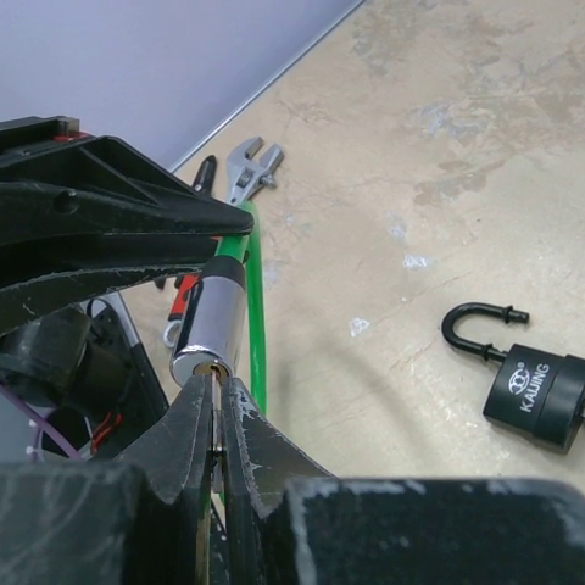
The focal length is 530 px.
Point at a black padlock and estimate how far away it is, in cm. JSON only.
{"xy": [540, 402], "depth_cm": 31.0}
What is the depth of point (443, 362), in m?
0.380
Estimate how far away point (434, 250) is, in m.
0.424
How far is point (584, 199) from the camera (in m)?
0.379
